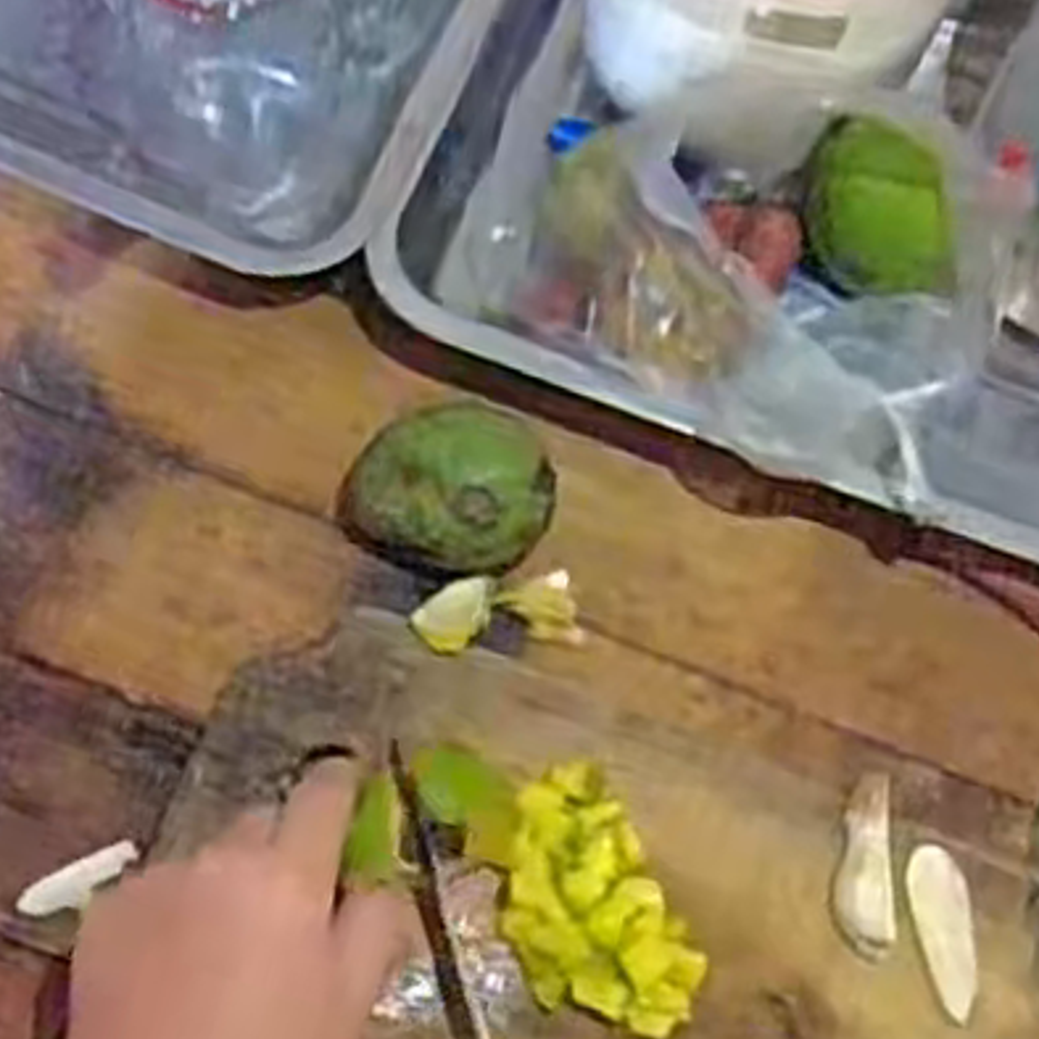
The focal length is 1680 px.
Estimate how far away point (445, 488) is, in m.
0.554
